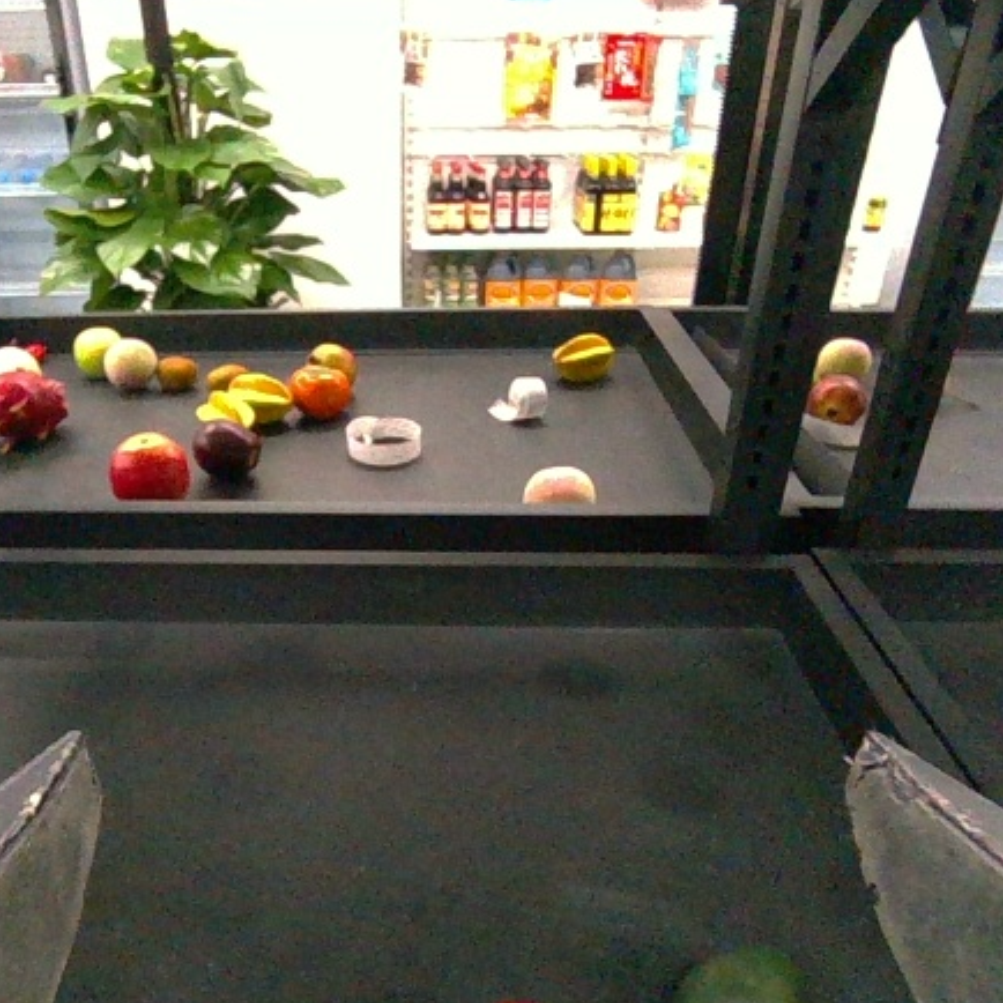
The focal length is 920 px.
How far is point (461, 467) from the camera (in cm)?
118.6
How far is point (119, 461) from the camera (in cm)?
108.3
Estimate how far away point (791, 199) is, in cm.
73.0
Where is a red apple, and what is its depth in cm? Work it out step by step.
Position in the image: (149, 463)
Edges: (109, 465), (188, 465)
Size in pixels = 188 - 109 = 79 px
Physical size ≈ 9.1 cm
Distance = focal length · physical size / size in pixels = 920 · 9.1 / 79 = 106.0 cm
